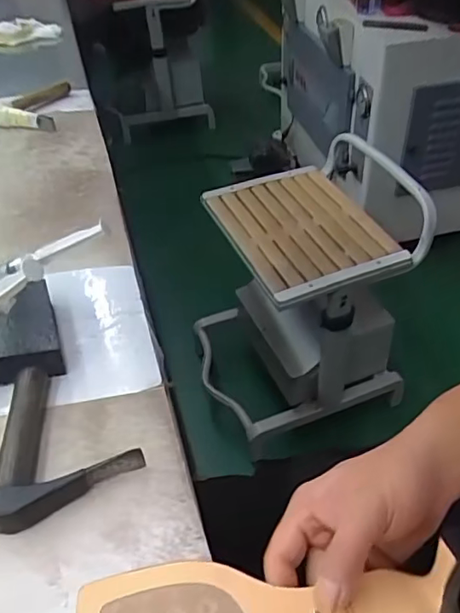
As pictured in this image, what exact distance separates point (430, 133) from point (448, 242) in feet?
1.466

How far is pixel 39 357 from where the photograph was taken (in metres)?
0.461

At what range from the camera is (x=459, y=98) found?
1379 mm

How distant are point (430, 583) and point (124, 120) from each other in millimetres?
2302

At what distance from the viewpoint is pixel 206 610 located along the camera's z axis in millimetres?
331

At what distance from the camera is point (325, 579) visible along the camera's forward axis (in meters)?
0.319

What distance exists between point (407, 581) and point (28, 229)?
524 millimetres

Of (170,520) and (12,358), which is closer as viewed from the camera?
(170,520)

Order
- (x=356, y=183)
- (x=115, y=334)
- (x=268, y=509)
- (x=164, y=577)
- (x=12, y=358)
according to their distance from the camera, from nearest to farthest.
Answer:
1. (x=164, y=577)
2. (x=12, y=358)
3. (x=115, y=334)
4. (x=268, y=509)
5. (x=356, y=183)

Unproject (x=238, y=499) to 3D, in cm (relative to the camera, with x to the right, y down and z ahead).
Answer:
(1.0, 23.2, 65.6)

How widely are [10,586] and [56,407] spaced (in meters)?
0.140

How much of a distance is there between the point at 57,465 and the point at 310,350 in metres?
0.753

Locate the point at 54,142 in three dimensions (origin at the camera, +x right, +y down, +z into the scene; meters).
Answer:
(-0.237, -0.221, 0.780)

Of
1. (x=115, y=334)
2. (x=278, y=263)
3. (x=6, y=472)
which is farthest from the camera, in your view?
(x=278, y=263)

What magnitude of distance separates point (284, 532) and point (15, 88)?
1202 millimetres

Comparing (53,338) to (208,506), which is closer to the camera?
(53,338)

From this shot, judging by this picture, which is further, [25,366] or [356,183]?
[356,183]

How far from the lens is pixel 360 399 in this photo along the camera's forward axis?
123.3 centimetres

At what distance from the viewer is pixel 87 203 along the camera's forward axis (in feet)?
2.205

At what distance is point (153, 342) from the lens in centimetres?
51.1

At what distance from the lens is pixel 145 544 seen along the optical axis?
36.6 cm

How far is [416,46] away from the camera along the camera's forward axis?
1.333 metres

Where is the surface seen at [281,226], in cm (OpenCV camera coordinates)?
(10.2, -15.5, 108.8)
